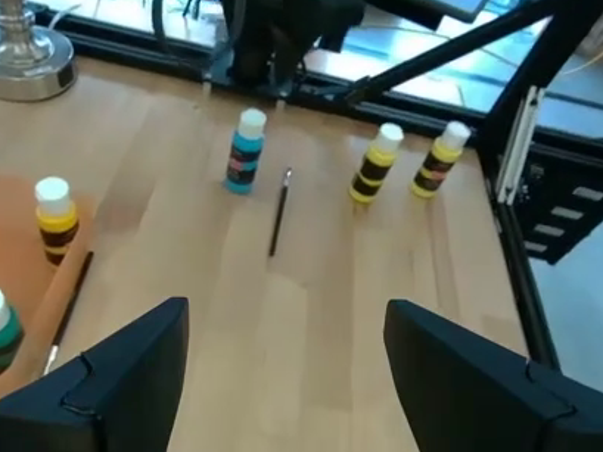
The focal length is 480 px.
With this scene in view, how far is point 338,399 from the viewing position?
42.6cm

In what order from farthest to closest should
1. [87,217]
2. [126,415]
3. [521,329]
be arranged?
1. [521,329]
2. [87,217]
3. [126,415]

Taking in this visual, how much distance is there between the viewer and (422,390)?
9.1 centimetres

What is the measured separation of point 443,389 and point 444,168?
0.547 m

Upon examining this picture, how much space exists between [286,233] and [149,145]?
205 millimetres

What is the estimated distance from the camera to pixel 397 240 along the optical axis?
57.5 centimetres

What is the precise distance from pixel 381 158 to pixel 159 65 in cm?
34.9

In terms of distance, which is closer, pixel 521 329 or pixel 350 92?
pixel 521 329

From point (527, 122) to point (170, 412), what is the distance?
26.92 inches

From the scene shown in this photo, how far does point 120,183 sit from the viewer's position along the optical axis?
0.521 m

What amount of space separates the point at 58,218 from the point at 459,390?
37.3cm

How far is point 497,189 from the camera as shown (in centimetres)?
67.9

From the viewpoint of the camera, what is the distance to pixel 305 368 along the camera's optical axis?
0.436m

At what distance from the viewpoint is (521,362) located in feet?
0.259

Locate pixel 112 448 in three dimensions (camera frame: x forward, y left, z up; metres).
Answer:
(0.059, 0.025, -0.029)

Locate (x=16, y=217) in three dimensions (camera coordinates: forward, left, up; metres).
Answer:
(0.433, 0.277, 0.009)

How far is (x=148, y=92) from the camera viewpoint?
64.1cm

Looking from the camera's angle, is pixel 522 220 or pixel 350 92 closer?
pixel 350 92

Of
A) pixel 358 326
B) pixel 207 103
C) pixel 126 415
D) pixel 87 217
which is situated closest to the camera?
pixel 126 415

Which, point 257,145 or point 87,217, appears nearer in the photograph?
point 87,217

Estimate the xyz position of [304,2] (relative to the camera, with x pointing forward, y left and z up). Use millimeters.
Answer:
(365, -1, 169)

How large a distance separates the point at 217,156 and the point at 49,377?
21.39 inches

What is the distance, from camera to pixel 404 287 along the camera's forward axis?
53.1 cm
